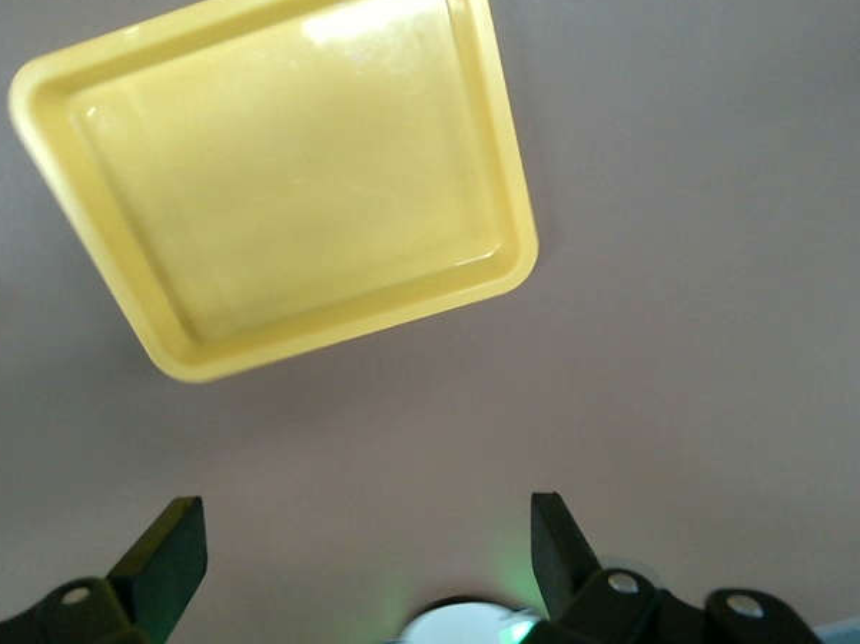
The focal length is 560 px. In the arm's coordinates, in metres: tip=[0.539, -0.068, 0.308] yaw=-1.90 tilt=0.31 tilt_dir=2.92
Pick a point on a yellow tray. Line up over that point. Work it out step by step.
Yellow tray: at (279, 161)
Where the gripper would land: (374, 216)
Error right in the image ≈ -0.071 m
Error up in the image ≈ 0.045 m
Image right, in the arm's axes = (cos(yaw), sin(yaw)) = (cos(-1.90), sin(-1.90)) = (-0.323, -0.946)
Image up, in the arm's axes = (-sin(yaw), cos(yaw)) = (0.946, -0.323)
Move = error right × image right + error up × image up = -0.071 × (-0.323, -0.946) + 0.045 × (0.946, -0.323) = (0.066, 0.053) m
New position = tip + move = (0.539, -0.068) + (0.066, 0.053) = (0.605, -0.015) m
Distance to move = √(0.066² + 0.053²) = 0.085 m
Lined up already (within 0.02 m)? 0.085 ≥ 0.02, so no
